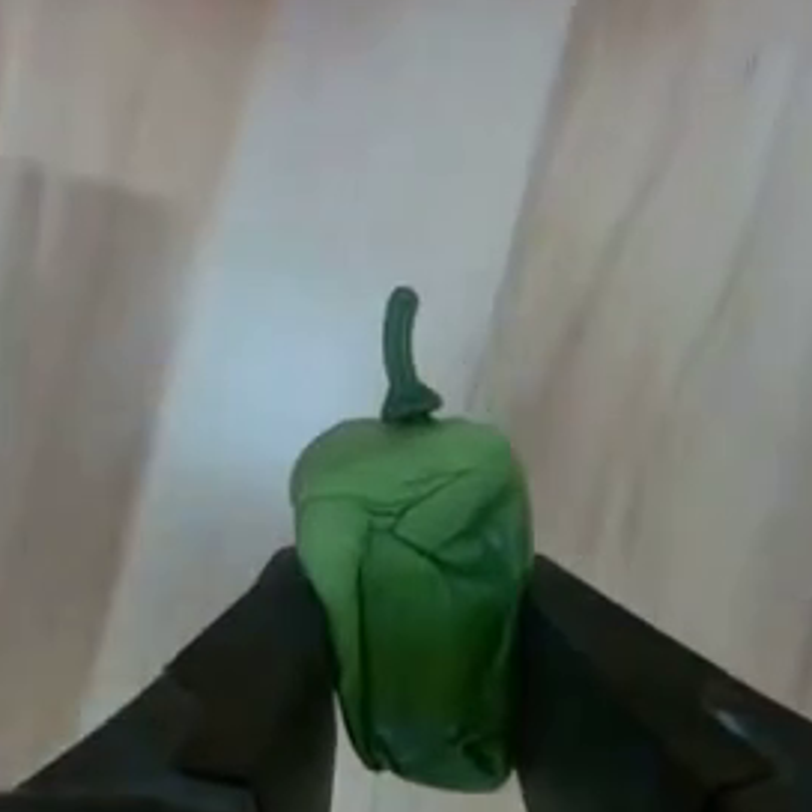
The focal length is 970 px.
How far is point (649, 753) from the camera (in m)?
0.066
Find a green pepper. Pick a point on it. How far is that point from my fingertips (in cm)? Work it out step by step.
Where the fingertips would meet: at (418, 603), depth ≈ 11.0 cm
Green pepper: at (407, 598), depth ≈ 9.1 cm
Ahead = object depth - fingertip depth = 9.1 - 11.0 = -1.9 cm
Right of the fingertips ≈ -0.3 cm
Down from the fingertips ≈ -0.4 cm
Distance = √(ahead² + right² + down²) = √((-1.9)² + (-0.3)² + (-0.4)²) = 2.0 cm
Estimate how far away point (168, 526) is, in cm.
14.8
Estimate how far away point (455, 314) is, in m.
0.142
